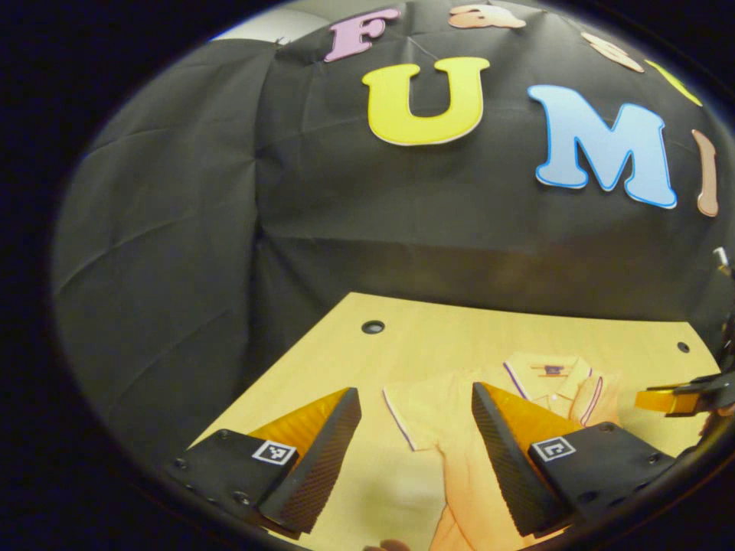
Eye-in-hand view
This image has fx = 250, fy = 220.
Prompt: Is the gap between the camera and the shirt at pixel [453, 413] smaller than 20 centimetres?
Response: No

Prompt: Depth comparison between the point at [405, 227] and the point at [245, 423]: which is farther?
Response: The point at [405, 227]

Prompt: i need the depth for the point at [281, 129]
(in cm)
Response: 71.1 centimetres

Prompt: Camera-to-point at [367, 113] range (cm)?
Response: 57.3 centimetres

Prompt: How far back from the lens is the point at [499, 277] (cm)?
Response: 54.8 centimetres

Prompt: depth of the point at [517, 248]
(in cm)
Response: 50.6 centimetres

